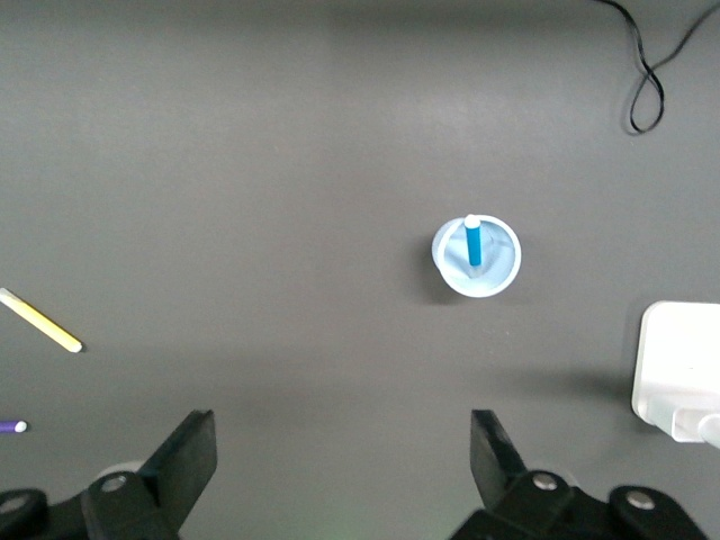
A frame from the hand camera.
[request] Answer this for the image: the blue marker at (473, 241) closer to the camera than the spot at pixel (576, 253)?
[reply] Yes.
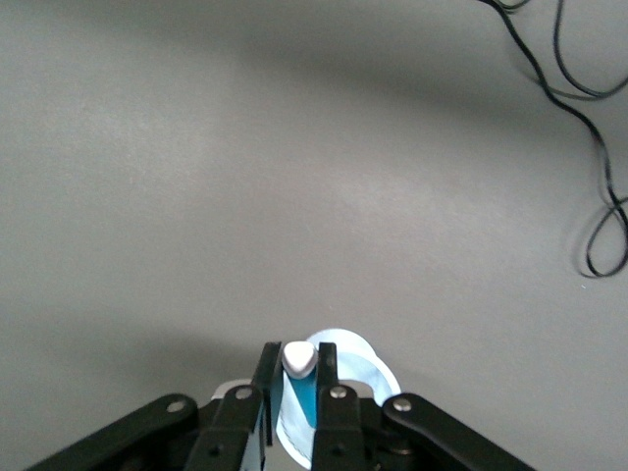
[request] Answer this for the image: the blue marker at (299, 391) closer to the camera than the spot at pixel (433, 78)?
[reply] Yes.
